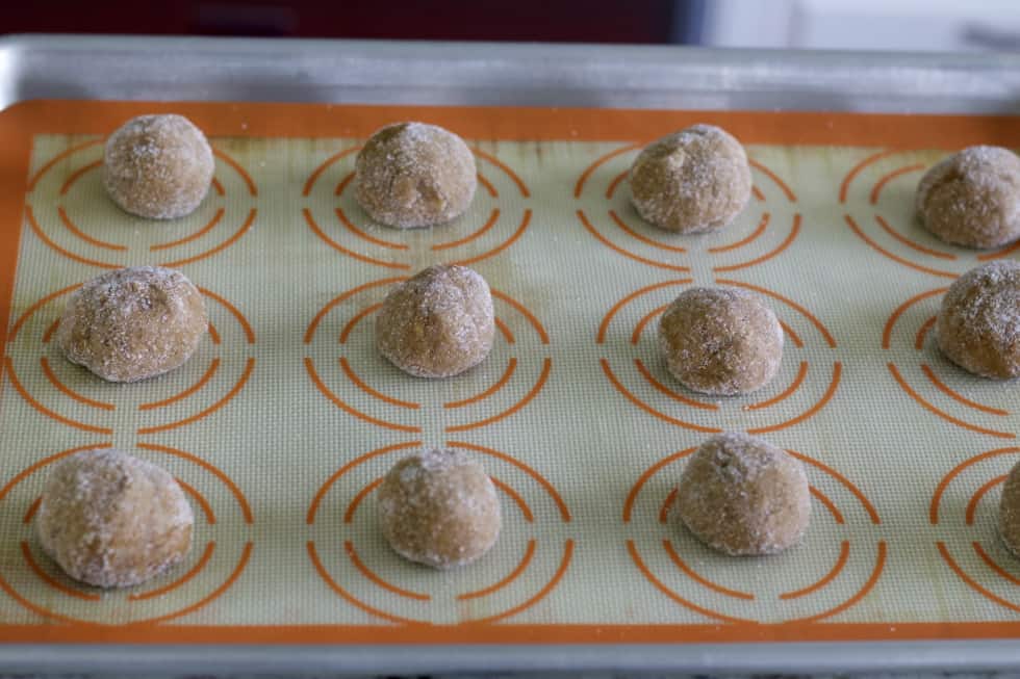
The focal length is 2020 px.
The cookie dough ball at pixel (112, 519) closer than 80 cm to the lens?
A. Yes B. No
A. Yes

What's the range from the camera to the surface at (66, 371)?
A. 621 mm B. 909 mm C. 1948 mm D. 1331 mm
A. 621 mm

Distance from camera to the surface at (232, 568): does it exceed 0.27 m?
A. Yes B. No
A. Yes

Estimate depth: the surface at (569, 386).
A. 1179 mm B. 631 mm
B. 631 mm

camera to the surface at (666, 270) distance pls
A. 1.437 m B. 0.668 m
B. 0.668 m

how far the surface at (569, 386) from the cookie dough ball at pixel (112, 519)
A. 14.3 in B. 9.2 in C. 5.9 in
C. 5.9 in

